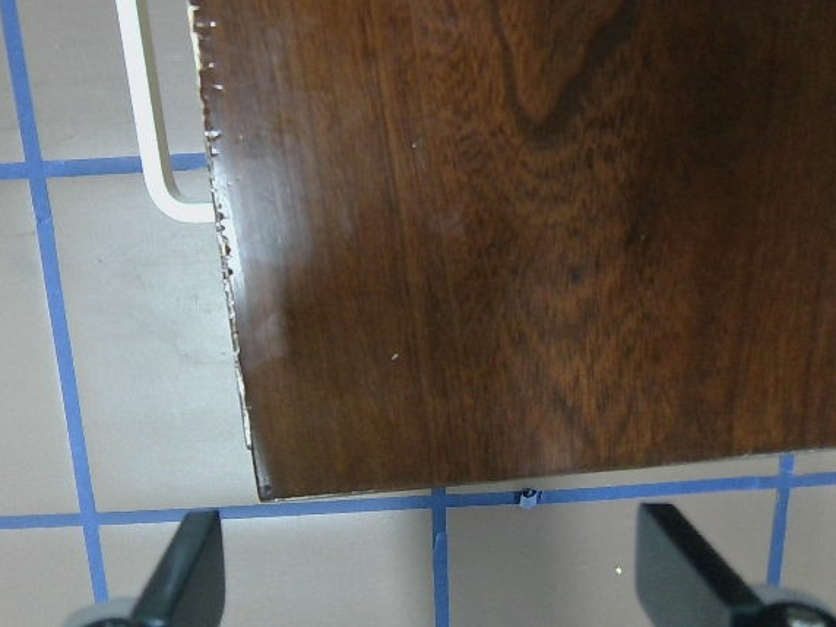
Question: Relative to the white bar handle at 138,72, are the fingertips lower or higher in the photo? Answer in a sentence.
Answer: The fingertips are lower in the photo.

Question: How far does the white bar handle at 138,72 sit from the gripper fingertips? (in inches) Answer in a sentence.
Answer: The gap between the jaw tips and the white bar handle at 138,72 is about 7.7 in.

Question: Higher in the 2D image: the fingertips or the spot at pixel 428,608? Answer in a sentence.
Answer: The fingertips are higher in the 2D image.

